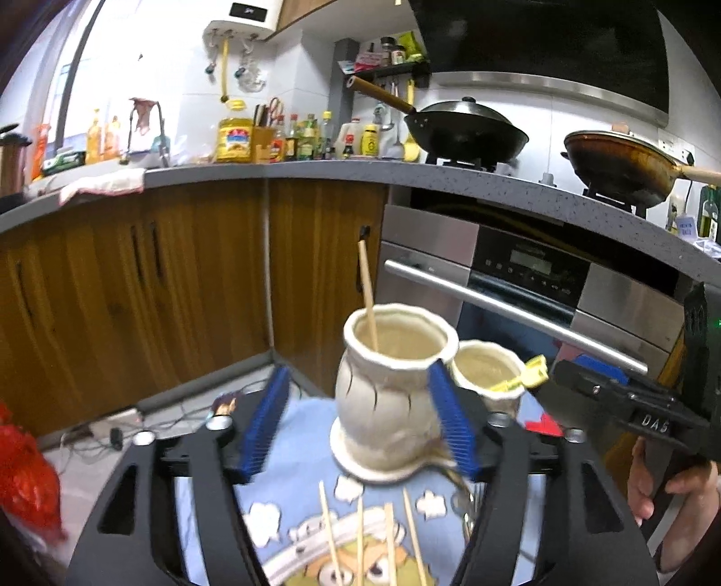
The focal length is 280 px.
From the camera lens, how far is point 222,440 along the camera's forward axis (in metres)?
0.066

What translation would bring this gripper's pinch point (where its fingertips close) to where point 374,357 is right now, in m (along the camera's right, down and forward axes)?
(0.009, 0.003, 0.042)

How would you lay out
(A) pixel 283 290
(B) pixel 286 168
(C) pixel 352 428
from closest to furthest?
(C) pixel 352 428, (B) pixel 286 168, (A) pixel 283 290

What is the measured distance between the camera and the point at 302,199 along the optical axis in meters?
0.701

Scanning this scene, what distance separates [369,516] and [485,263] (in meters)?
0.395

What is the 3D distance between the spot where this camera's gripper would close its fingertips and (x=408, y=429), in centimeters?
8.8

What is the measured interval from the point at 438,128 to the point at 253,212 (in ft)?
1.979

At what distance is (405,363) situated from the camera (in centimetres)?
16.7

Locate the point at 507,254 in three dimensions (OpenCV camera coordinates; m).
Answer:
(0.231, -0.070, 0.393)

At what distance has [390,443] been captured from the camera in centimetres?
18.9

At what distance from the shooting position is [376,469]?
22.0 centimetres

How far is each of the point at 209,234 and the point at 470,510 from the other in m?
0.861

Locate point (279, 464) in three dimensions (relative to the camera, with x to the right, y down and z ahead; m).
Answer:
(-0.080, 0.163, 0.229)

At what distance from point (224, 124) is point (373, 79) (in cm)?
68.5

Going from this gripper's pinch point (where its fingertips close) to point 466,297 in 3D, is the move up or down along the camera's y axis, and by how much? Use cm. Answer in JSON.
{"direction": "up", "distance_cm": 3.6}

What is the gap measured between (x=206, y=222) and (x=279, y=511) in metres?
0.762

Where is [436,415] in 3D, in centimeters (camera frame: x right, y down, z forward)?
(5.7, 8.9, 19.1)

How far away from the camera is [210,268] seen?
764mm

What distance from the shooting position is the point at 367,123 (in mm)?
1118

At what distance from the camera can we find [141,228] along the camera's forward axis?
21.79 inches

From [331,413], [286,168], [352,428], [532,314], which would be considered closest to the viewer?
[352,428]

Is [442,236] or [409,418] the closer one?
[409,418]

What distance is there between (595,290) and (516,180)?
19.9cm

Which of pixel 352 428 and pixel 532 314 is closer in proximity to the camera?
pixel 352 428

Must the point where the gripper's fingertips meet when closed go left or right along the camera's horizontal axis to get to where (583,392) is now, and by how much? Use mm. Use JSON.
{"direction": "right", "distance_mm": 151}

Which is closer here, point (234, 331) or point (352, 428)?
point (352, 428)

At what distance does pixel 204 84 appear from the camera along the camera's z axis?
33.55 inches
